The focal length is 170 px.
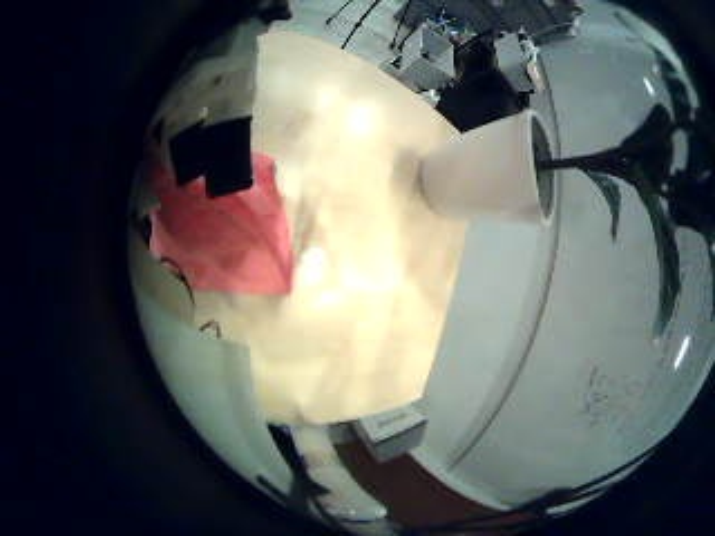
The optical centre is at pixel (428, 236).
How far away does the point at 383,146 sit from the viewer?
10.35 inches

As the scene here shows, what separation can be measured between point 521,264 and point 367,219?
70.5cm

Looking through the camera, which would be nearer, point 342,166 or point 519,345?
point 342,166

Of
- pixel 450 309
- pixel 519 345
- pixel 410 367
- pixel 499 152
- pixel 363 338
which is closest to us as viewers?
pixel 499 152

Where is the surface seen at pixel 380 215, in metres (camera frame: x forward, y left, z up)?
(0.276, 0.082, 0.035)

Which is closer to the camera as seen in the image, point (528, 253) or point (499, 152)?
point (499, 152)

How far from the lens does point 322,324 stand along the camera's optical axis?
8.73 inches

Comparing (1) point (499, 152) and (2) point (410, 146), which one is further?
(2) point (410, 146)

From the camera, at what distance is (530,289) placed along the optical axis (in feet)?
2.14

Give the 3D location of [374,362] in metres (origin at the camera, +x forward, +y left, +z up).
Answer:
(0.284, 0.113, -0.262)

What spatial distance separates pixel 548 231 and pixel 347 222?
76.7 centimetres

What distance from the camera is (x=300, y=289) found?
200 millimetres

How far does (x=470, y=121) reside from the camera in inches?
39.68

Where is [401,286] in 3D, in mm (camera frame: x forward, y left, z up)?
(315, 55, -99)

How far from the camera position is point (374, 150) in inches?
10.03

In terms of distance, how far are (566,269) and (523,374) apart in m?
0.51

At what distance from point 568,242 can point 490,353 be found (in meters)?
0.64

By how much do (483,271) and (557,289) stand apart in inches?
14.43

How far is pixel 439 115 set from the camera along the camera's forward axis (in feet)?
1.10

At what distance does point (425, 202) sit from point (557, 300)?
0.67 meters

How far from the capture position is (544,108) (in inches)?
29.04

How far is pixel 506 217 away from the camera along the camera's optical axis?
24.2 cm

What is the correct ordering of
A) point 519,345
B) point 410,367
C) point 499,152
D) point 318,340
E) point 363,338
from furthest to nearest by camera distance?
point 519,345
point 410,367
point 363,338
point 318,340
point 499,152
